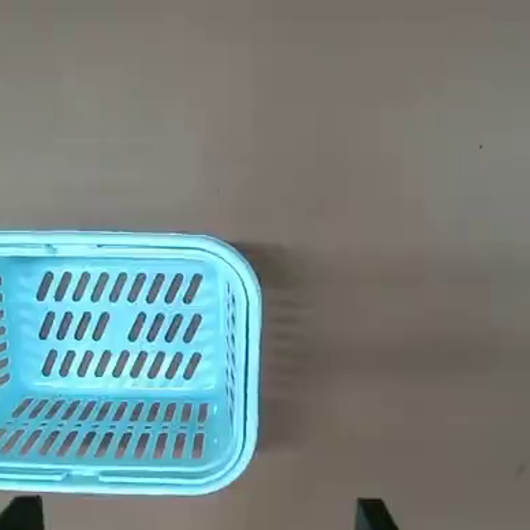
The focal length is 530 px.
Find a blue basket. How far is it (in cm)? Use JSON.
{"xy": [68, 361], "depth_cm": 64.9}
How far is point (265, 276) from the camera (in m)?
0.62
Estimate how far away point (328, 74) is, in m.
0.57
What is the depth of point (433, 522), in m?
0.69
